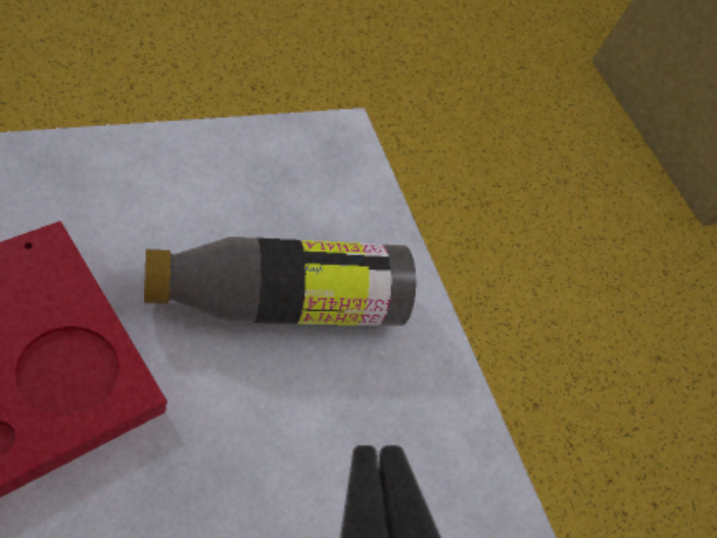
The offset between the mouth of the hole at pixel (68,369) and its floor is 0.4 cm.
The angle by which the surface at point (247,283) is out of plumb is 53°.
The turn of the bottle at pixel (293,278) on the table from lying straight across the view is 7°.
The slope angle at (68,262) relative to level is 0°.
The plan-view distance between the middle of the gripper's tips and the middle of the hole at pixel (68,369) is 15.0 cm.
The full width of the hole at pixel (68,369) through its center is 5.0 cm.
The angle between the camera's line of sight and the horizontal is 53°.
